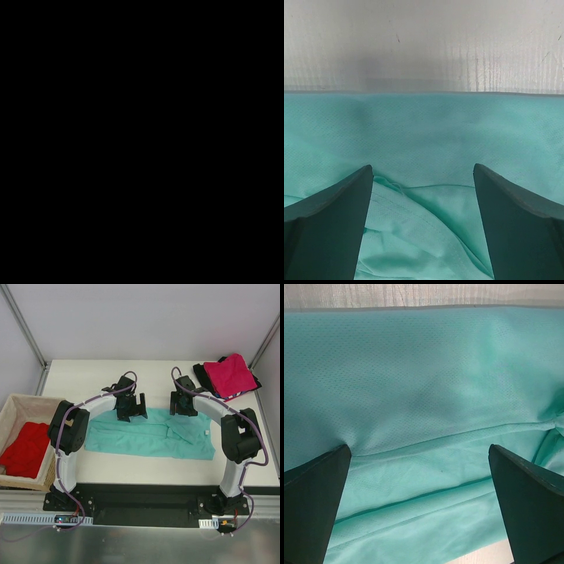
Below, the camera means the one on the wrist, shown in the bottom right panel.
Q: Is the gripper lined up with the cloth at (425, 392) to within 1.2 cm?
(1) No
(2) Yes
A: 1
Q: Robot, how far forward along the tool axis is the cloth at (425, 392) from your fingertips?
(1) 4.8 cm
(2) 2.2 cm
A: 2
